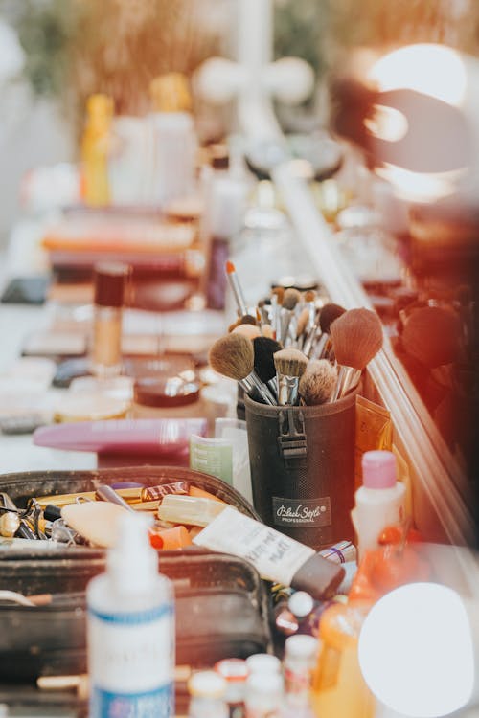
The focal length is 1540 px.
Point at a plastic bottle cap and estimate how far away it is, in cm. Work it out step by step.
Position in the image: (132, 555)
Opposite edges: (131, 593), (132, 512)
Span in pixels = √((132 − 131)² + (593 − 512)²) = 81 px
Real span ≈ 4.8 cm
Depth = focal length × real span ÷ span in pixels = 1540 × 4.8 ÷ 81 = 91.3 cm
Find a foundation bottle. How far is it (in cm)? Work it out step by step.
Position in the image: (107, 319)
Opposite edges: (104, 378), (111, 263)
Span in pixels = √((111 − 104)² + (378 − 263)²) = 115 px
Real span ≈ 13.7 cm
Depth = focal length × real span ÷ span in pixels = 1540 × 13.7 ÷ 115 = 183.5 cm
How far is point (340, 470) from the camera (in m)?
1.219
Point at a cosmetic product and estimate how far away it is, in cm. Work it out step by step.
Position in the image: (124, 436)
Opposite edges: (34, 437), (204, 434)
Span in pixels = √((204 − 34)² + (437 − 434)²) = 170 px
Real span ≈ 16.2 cm
Depth = focal length × real span ÷ span in pixels = 1540 × 16.2 ÷ 170 = 146.8 cm
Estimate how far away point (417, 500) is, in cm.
118.1
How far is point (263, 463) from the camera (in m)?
1.216
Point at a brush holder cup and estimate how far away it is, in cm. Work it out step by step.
Position in the image: (304, 467)
Opposite edges: (292, 406), (317, 549)
Span in pixels = √((317 − 292)² + (549 − 406)²) = 145 px
Real span ≈ 11.5 cm
Depth = focal length × real span ÷ span in pixels = 1540 × 11.5 ÷ 145 = 122.1 cm
